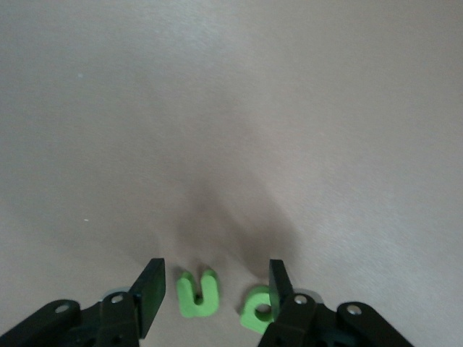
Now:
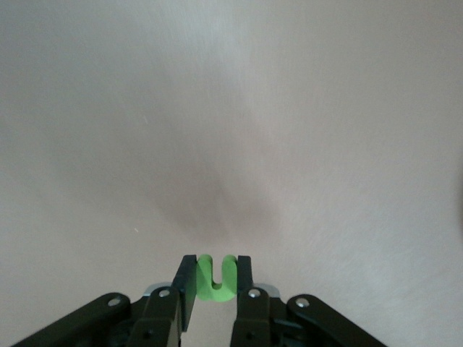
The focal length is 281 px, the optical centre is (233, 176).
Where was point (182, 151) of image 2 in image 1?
[132, 110]
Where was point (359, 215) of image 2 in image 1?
[368, 169]
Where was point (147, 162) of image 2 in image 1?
[89, 130]
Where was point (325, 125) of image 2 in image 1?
[314, 56]
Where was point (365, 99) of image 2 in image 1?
[363, 16]
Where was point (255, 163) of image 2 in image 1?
[228, 115]
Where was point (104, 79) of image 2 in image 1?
[17, 25]
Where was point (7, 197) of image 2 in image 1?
out of view
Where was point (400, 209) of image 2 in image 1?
[419, 155]
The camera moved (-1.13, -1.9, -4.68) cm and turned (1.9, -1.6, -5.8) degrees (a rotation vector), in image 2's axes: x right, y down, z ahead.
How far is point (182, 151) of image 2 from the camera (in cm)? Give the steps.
Same point in image 1: (132, 110)
Lens distortion: small
Corrected for the turn = (132, 110) rotated by (-1.9, 1.6, 5.8) degrees = (148, 111)
Parallax in y = 111 - 151 = -40 px
Pixels from centre = 111 - 176 = -65 px
Depth = (focal length * move down - pixels from centre * move ahead) / parallax = (281 * (-1.9) - (-65) * (-4.68)) / (-40) = (-533.9 - 304.2) / (-40) = -838.1 / (-40) = 21.0 cm
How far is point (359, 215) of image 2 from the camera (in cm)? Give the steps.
Same point in image 1: (368, 169)
Lens distortion: small
Corrected for the turn = (368, 169) rotated by (-1.9, 1.6, 5.8) degrees = (377, 193)
Parallax in y = 193 - 215 = -22 px
Pixels from centre = 193 - 176 = 17 px
Depth = (focal length * move down - pixels from centre * move ahead) / parallax = (281 * (-1.9) - 17 * (-4.68)) / (-22) = (-533.9 - (-79.56)) / (-22) = -454.34 / (-22) = 20.7 cm
